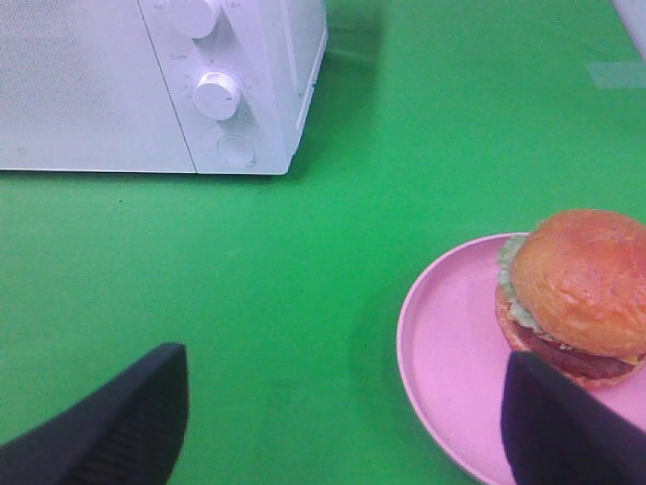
The vertical direction in the picture that takes the pink plate at (x=453, y=349) to the round white dial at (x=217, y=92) is up.
Vertical direction in the photo, the round flush button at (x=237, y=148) to the burger: down.
For the pink plate at (x=453, y=349) to get to the round white dial, it must be dragged across the image to the left.
Horizontal side of the fingertips where the round flush button appears: left
Centring the burger horizontally in the photo means moving it to the left.
